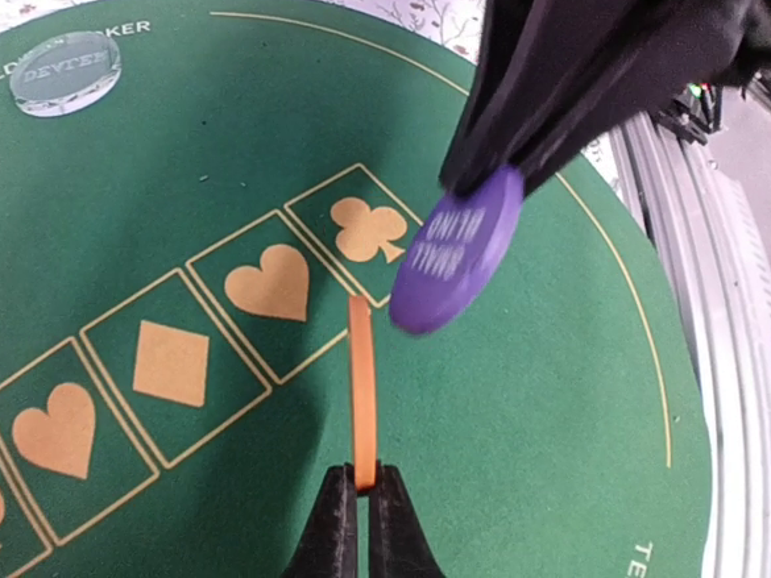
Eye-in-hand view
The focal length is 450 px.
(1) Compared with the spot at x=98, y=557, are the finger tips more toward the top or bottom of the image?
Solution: top
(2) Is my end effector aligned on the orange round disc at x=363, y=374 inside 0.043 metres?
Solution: yes
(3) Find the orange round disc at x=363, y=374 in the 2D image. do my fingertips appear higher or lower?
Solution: lower
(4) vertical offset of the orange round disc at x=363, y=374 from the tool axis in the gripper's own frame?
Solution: up by 0.028 metres
